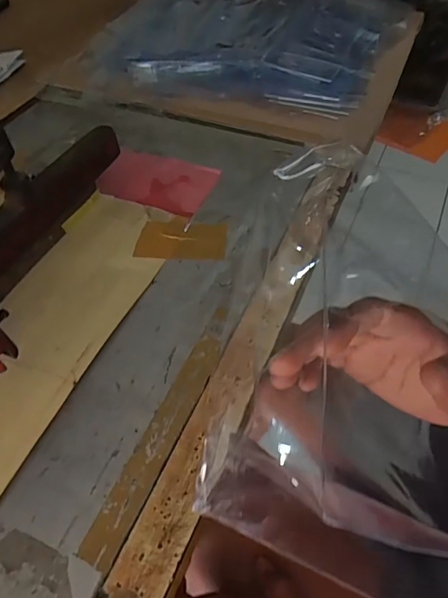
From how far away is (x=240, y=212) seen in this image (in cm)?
44.4

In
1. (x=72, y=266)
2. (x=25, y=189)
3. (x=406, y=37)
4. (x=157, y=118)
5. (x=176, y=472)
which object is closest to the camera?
(x=176, y=472)

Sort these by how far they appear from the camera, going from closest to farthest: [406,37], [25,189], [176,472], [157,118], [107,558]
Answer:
1. [107,558]
2. [176,472]
3. [25,189]
4. [157,118]
5. [406,37]

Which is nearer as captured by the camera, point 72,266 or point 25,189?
point 25,189

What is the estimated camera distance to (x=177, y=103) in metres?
0.565

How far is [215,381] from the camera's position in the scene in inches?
13.10

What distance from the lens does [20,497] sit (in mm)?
284

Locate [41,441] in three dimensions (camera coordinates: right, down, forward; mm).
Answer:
(-124, 96, 304)

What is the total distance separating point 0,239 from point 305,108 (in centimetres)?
38.6

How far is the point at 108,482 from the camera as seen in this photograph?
0.290 metres

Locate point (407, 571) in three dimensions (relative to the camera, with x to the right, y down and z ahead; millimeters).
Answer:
(126, 187, 317)

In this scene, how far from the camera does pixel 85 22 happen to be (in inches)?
33.98

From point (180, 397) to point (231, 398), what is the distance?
37 mm

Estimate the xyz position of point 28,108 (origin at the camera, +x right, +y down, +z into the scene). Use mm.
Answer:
(-264, -257, 583)

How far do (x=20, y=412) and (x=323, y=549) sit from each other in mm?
232

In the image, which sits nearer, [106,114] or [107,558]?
[107,558]

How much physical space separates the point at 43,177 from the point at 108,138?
0.085 meters

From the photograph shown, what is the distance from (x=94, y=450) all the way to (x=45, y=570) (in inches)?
2.72

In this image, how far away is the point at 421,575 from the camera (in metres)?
0.317

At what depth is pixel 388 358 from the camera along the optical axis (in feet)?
0.918

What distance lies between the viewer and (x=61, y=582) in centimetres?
25.8

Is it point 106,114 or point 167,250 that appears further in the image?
point 106,114

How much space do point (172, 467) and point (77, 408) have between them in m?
0.080
